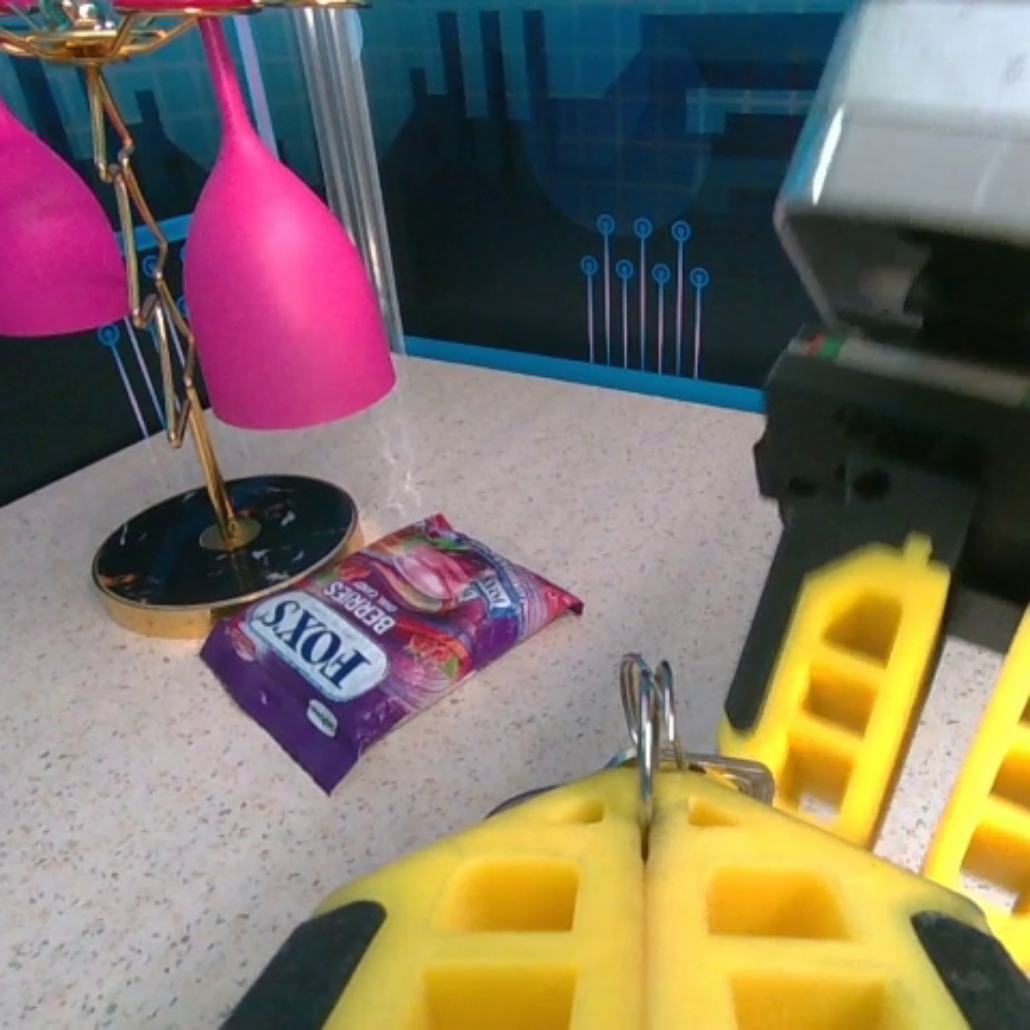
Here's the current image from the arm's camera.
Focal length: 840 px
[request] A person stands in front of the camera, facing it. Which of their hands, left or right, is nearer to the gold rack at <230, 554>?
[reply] right
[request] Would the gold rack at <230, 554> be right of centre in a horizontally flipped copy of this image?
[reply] yes
